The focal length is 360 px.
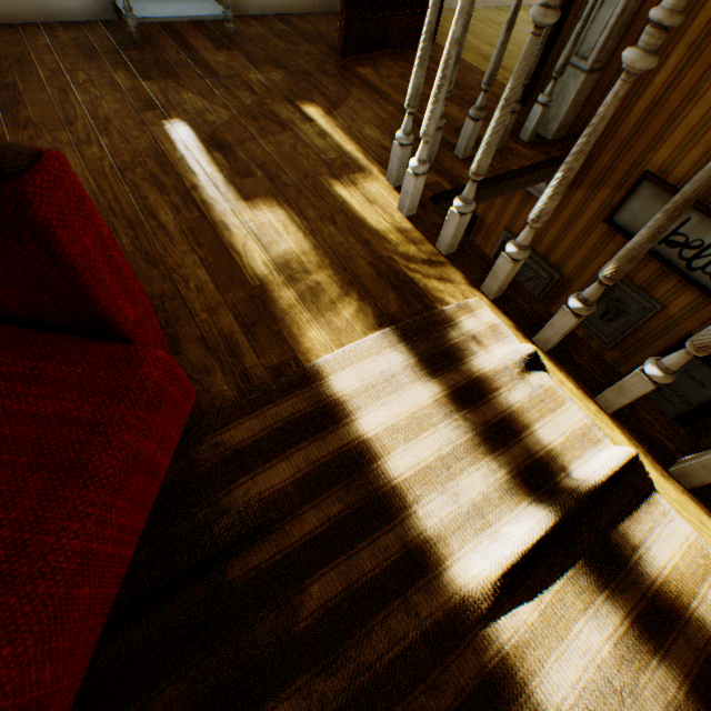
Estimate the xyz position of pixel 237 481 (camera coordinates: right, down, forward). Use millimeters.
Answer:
(-362, 386, 1089)

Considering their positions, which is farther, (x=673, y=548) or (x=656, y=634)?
(x=673, y=548)

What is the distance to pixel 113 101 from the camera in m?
2.25

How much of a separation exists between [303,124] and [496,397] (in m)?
2.18

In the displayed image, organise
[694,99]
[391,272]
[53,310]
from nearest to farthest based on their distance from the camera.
[53,310] → [391,272] → [694,99]

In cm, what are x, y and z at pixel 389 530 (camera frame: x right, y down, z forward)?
(10, 53, 107)

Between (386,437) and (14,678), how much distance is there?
0.95 metres

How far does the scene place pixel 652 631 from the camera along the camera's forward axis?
1.01 metres

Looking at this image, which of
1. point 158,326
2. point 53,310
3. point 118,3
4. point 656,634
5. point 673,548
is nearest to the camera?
point 53,310

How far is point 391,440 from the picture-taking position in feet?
3.99

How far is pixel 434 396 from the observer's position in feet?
4.37

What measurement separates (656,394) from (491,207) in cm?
232

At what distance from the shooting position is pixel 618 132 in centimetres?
258

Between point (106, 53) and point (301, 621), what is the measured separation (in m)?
3.73

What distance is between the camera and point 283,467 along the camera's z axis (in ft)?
3.68

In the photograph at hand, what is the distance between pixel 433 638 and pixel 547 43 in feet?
12.2

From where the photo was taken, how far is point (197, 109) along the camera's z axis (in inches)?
91.5

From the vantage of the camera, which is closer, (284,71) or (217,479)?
(217,479)

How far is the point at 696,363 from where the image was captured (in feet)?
9.03

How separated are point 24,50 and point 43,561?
11.8ft

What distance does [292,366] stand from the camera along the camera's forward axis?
1.37 meters

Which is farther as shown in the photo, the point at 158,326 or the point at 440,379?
the point at 440,379

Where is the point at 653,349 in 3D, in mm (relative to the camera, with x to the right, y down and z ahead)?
(2494, -51, 2973)
